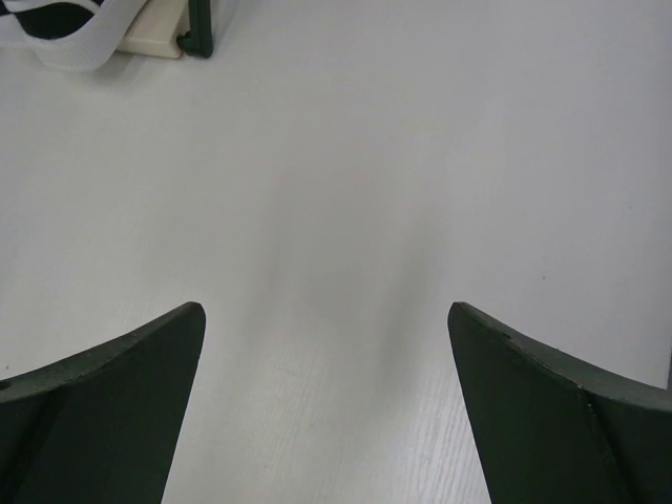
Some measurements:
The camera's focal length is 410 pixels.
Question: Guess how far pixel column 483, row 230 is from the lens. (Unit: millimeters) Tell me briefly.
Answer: Looking through the camera, pixel column 483, row 230 is about 365mm away.

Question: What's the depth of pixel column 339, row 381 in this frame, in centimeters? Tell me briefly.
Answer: The z-distance from the camera to pixel column 339, row 381 is 35.1cm.

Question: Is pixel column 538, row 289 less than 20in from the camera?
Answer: yes

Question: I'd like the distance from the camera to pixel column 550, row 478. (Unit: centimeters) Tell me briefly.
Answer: The distance from the camera to pixel column 550, row 478 is 8.1cm.

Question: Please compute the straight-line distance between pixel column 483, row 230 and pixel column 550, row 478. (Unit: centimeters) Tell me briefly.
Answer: distance from pixel column 483, row 230 to pixel column 550, row 478 is roughly 30.5cm

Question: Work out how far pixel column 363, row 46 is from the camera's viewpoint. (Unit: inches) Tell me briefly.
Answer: The distance from the camera to pixel column 363, row 46 is 17.0in.

